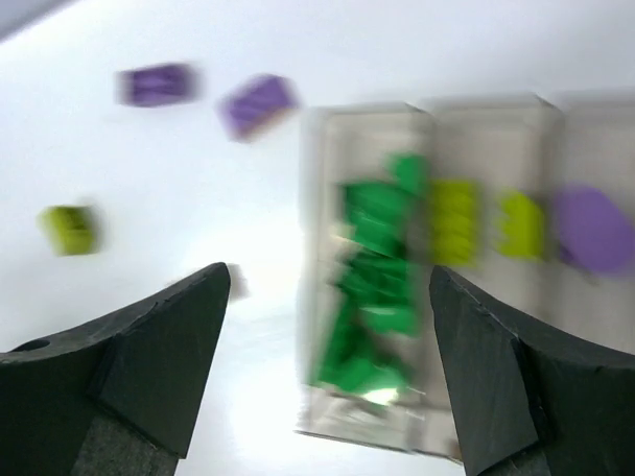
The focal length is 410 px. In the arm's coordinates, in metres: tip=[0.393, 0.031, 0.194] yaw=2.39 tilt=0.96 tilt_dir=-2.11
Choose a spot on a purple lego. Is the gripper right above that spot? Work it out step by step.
Purple lego: pixel (247, 110)
Spot straight below the gripper: (394, 261)
Gap right in the image ~ -0.128 m
Gap up in the image ~ 0.124 m
Image right, in the arm's axes = (cos(yaw), sin(yaw)) = (cos(2.39), sin(2.39)) = (-0.731, 0.683)
Image up, in the arm's axes = (-sin(yaw), cos(yaw)) = (-0.683, -0.731)
Move = gap right * image right + gap up * image up = -0.128 * (-0.731, 0.683) + 0.124 * (-0.683, -0.731) = (0.009, -0.178) m
Target = tip + move = (0.393, 0.031) + (0.009, -0.178) = (0.402, -0.147) m
Length of the move = sqrt(0.009**2 + (-0.178)**2) = 0.178 m
Lined up (within 0.02 m)? 0.178 >= 0.02, so no
